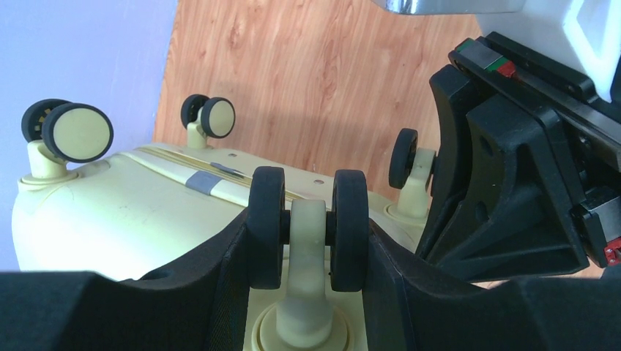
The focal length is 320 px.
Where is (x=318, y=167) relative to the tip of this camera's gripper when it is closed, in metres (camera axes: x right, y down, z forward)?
(0.005, -0.036, 0.312)

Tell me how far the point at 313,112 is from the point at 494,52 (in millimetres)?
358

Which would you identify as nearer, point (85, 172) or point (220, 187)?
point (220, 187)

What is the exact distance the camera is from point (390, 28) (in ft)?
1.338

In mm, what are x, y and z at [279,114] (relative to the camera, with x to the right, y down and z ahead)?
(-56, -99, 486)

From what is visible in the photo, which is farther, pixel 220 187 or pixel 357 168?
pixel 357 168

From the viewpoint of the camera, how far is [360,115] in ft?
1.412

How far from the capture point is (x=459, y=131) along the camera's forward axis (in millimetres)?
128

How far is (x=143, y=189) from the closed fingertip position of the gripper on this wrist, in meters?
0.187

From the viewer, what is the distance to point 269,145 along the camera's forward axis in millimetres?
497

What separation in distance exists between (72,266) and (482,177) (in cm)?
28.4

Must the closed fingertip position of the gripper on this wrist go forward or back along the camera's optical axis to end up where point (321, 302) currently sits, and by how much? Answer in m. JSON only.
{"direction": "back", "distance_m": 0.024}

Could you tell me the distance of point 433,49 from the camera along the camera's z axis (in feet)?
1.268

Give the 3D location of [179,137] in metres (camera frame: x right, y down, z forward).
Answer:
(-0.252, -0.077, 0.580)

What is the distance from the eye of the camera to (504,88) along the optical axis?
3.95 inches

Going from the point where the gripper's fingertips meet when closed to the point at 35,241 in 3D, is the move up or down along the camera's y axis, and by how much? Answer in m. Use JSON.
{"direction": "down", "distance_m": 0.033}

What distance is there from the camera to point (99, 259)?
0.228 meters

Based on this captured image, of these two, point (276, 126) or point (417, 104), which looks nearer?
point (417, 104)

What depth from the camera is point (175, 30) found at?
1.878 ft

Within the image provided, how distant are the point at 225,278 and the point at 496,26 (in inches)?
4.88

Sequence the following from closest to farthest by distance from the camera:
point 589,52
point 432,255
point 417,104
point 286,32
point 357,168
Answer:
point 589,52 < point 432,255 < point 417,104 < point 357,168 < point 286,32

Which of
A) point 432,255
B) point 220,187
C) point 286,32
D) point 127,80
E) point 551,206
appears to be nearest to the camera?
point 551,206

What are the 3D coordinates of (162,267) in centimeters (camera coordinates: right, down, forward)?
(-3.7, 2.2, 7.7)

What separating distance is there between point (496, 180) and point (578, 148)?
24mm

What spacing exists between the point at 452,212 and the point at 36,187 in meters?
0.331

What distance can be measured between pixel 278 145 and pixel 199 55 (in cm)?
22.8

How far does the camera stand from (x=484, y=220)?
0.420 feet
